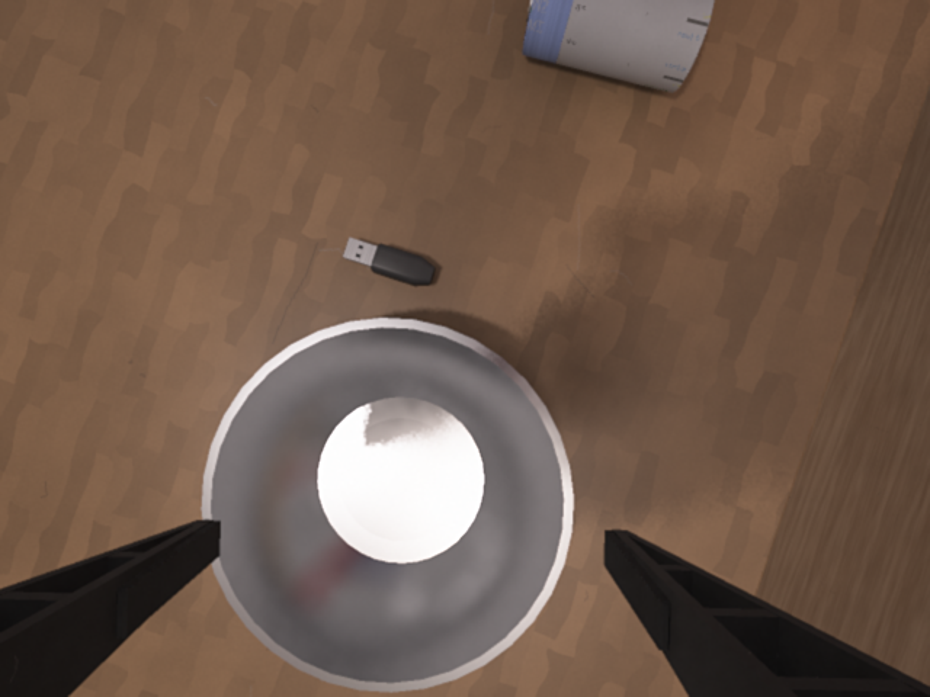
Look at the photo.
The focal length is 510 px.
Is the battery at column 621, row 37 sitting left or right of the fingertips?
right
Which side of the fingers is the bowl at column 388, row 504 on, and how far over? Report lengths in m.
0.017 left
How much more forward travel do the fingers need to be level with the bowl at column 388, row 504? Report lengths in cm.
8.1
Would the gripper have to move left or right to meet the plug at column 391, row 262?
left
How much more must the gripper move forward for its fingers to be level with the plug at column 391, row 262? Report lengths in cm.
7.6
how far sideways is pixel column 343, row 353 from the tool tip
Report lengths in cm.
3.1 left
